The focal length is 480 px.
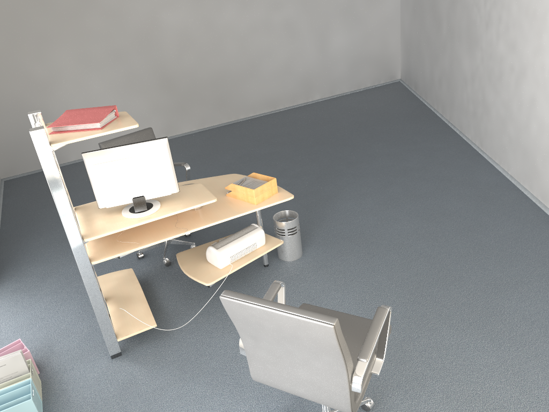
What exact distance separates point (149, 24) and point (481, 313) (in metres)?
5.84

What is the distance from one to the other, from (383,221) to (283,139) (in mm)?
2787

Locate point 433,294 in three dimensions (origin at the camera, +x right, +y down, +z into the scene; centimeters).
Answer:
(112, 62, 333)

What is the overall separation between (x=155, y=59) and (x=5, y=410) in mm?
5465

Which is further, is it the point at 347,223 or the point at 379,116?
the point at 379,116

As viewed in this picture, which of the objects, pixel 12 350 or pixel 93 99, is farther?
pixel 93 99

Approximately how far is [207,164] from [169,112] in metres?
1.61

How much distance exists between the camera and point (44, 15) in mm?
6169

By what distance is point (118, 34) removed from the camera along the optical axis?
261 inches

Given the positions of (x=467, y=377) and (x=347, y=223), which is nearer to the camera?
(x=467, y=377)

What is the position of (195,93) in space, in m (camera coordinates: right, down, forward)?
(-1.23, -1.75, 7.42)

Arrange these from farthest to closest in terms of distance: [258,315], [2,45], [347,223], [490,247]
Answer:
[2,45] → [347,223] → [490,247] → [258,315]

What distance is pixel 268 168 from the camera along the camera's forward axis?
5.85 m

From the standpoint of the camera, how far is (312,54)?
808cm

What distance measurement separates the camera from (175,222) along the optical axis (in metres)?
3.17

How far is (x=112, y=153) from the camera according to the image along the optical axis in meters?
2.89

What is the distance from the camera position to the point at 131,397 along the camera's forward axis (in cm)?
282

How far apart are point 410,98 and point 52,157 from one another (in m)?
6.51

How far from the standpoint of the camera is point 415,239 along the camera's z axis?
4.00 meters

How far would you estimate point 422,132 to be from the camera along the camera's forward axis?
6.34 metres

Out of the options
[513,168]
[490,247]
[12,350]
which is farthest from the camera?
[513,168]

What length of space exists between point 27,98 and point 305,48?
4323 mm

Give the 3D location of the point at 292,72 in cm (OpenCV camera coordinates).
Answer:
(30, -225, 803)
